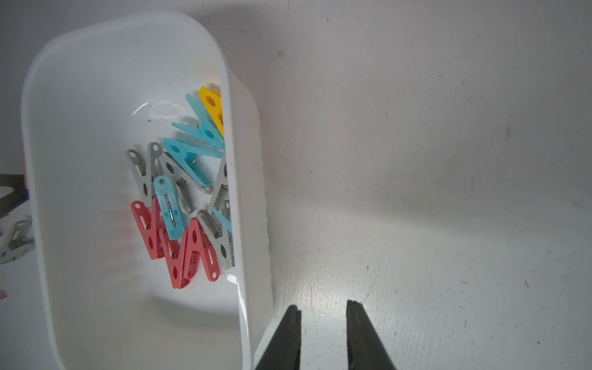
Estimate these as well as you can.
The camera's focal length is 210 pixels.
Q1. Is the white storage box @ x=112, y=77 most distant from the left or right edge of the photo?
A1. right

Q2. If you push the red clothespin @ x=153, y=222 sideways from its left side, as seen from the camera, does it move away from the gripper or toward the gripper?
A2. toward the gripper

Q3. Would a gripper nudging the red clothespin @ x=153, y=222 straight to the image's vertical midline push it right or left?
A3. right

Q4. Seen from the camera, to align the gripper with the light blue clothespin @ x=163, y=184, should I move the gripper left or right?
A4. left

